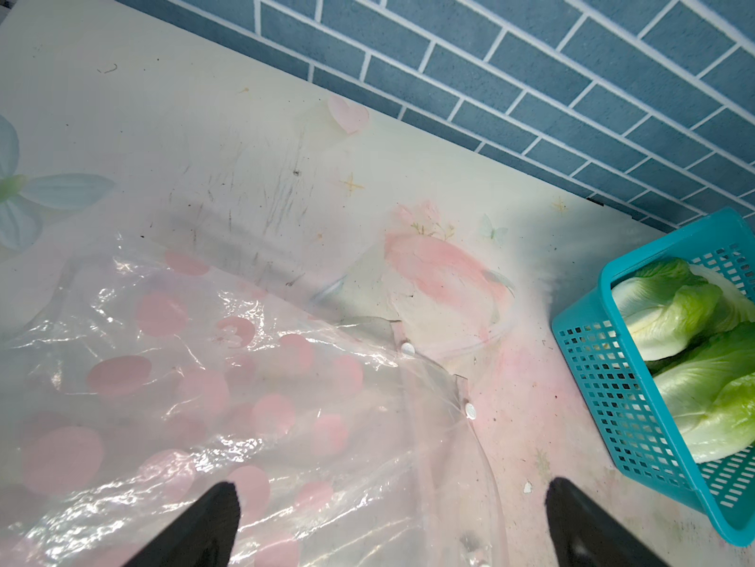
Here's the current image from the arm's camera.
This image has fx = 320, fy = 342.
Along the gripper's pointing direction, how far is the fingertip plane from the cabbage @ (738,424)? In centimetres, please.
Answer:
16.3
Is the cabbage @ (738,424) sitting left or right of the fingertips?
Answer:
right
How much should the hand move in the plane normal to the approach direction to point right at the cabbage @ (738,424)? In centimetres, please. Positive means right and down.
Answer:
33.9, 14.7
